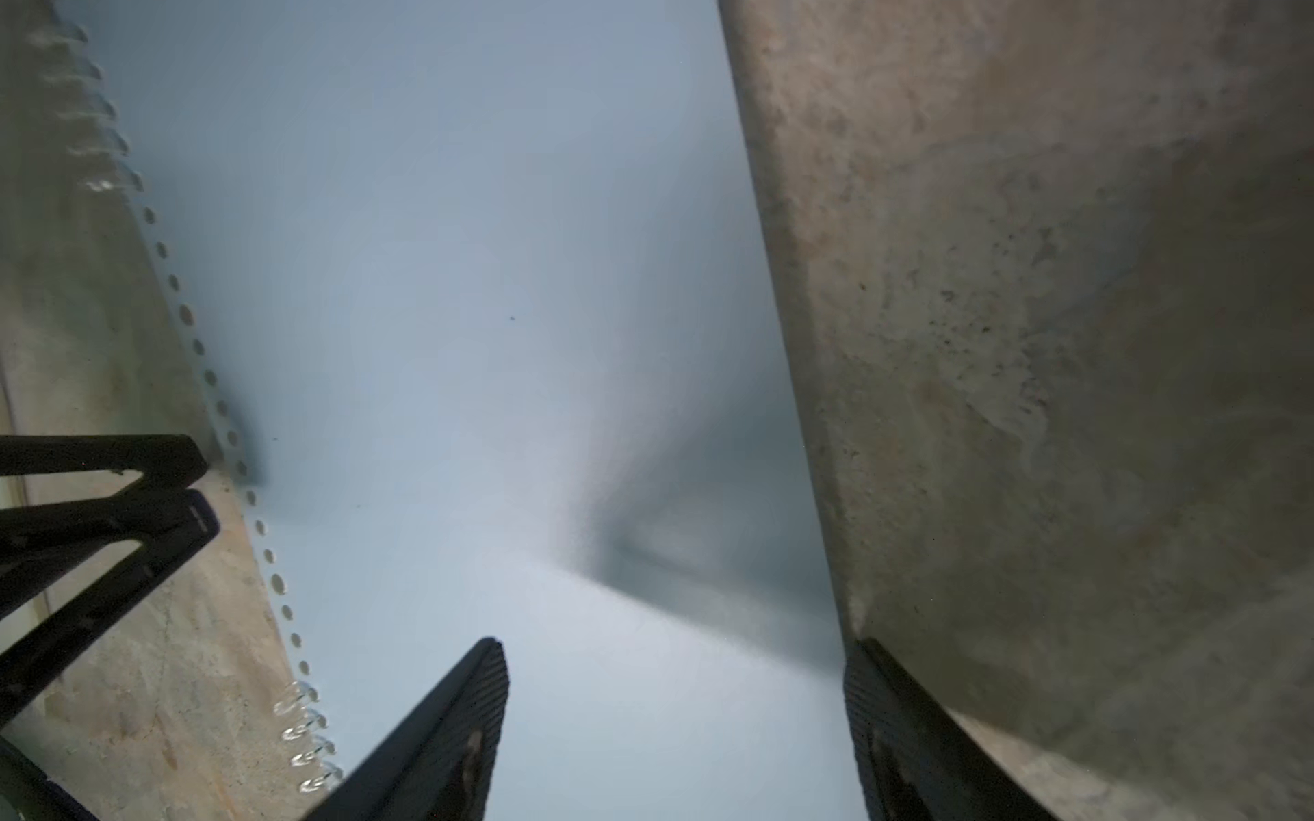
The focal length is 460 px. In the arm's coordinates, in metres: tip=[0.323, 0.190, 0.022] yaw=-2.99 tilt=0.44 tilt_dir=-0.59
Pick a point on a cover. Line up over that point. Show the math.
Cover: pixel (462, 320)
Spot straight below the gripper: (691, 617)
Gap right in the picture ≈ -0.058 m
Gap up in the picture ≈ 0.066 m
Picture right, in the arm's axes = (cos(yaw), sin(yaw)) = (cos(-2.99), sin(-2.99)) = (-0.989, -0.151)
Picture up, in the arm's axes = (-sin(yaw), cos(yaw)) = (0.151, -0.989)
Move = gap right × picture right + gap up × picture up = -0.058 × (-0.989, -0.151) + 0.066 × (0.151, -0.989) = (0.067, -0.057) m
Target = tip + move = (0.323, 0.190) + (0.067, -0.057) = (0.390, 0.133) m
Length of the move = √(0.067² + (-0.057)²) = 0.088 m
Lined up before the move (within 0.02 m)? 0.088 ≥ 0.02, so no
